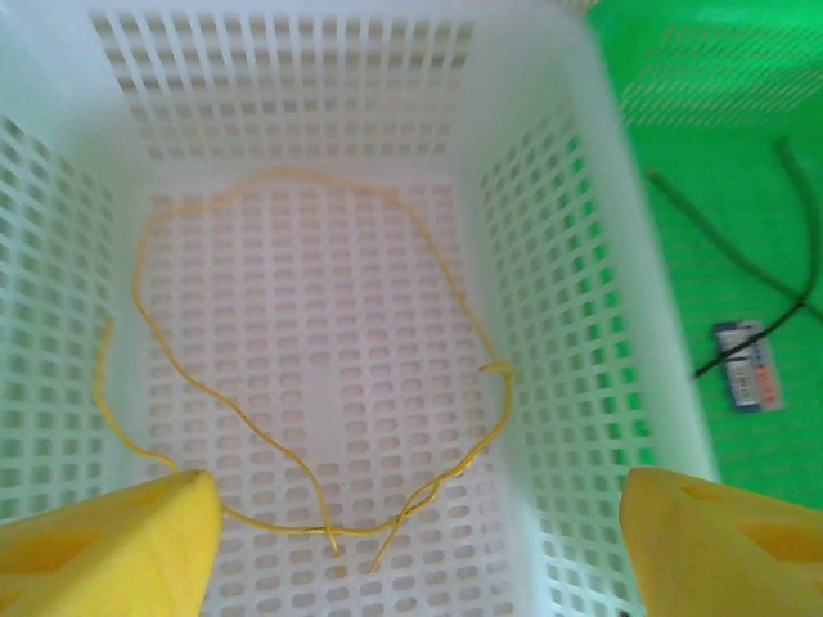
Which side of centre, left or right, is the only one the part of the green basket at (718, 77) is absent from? left
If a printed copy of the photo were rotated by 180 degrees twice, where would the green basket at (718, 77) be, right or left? right
